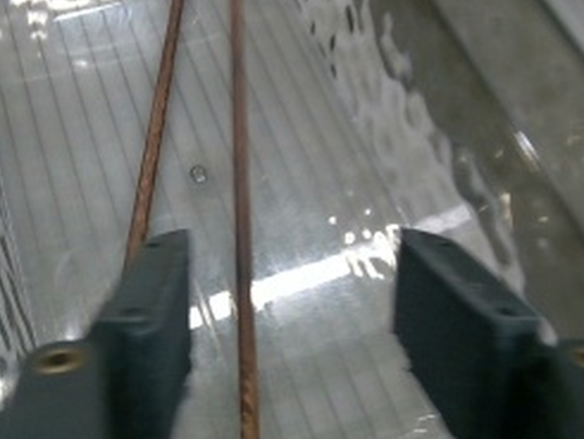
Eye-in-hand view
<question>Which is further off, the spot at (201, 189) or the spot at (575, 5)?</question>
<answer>the spot at (575, 5)</answer>
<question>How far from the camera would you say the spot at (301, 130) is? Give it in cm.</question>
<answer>about 22.5cm</answer>
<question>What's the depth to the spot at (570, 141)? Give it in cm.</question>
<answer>about 17.7cm</answer>
